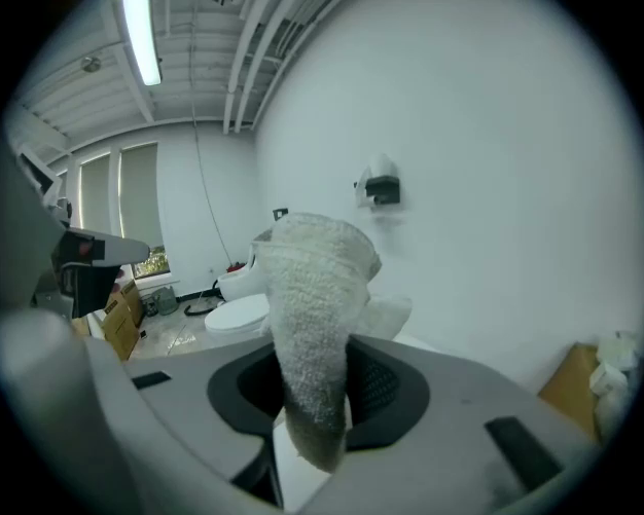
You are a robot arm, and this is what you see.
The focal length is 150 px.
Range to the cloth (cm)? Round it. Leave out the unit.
8
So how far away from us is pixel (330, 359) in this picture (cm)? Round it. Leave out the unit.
8
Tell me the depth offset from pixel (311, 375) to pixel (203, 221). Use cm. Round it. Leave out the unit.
187
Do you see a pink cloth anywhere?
Nope
